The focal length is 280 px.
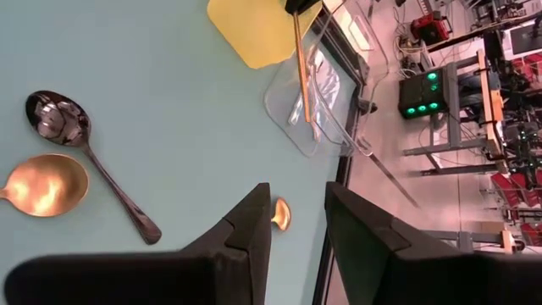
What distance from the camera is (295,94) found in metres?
0.486

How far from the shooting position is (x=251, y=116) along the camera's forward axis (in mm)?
403

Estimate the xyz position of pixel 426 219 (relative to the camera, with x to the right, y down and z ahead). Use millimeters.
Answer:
(1930, 853, 3385)

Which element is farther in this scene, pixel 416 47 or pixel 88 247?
pixel 416 47

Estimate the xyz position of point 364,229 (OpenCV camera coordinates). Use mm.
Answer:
(24, 20, 69)

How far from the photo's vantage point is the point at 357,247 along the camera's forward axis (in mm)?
74

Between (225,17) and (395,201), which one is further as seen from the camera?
(395,201)

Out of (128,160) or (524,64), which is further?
(524,64)

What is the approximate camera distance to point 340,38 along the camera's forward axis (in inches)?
23.77

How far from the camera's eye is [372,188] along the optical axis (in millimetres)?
2506

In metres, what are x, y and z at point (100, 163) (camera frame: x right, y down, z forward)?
(-0.158, 0.012, 0.251)

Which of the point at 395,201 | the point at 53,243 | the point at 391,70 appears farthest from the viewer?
the point at 391,70

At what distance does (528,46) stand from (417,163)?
175.4 centimetres

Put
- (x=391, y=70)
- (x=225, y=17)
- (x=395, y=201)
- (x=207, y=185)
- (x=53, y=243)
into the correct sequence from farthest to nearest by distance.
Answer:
(x=391, y=70), (x=395, y=201), (x=225, y=17), (x=207, y=185), (x=53, y=243)

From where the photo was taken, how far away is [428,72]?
11.045ft

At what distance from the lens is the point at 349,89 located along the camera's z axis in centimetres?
62.5

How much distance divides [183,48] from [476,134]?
3561mm

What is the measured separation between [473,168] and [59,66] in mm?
3930

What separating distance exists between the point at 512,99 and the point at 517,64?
17.51 inches

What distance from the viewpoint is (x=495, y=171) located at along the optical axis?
308.8cm

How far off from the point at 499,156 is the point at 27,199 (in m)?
3.679

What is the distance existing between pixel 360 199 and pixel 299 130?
39.2 centimetres

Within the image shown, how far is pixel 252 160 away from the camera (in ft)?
1.284
